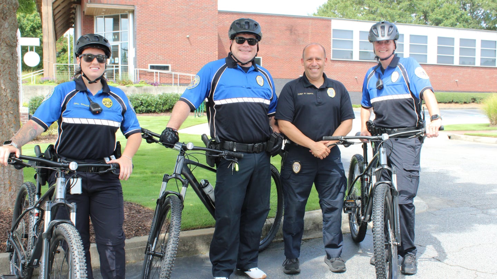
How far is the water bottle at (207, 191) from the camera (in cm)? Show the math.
Edge pixels: (200, 180), (214, 201)
True span ~ 23.6 cm
Span in the image = sqrt((214 - 200)**2 + (201 - 180)**2) = 25 px
Focal length ~ 430 px
Distance from the camera = focal length * true span / span in the image = 430 * 23.6 / 25 = 405.9 cm
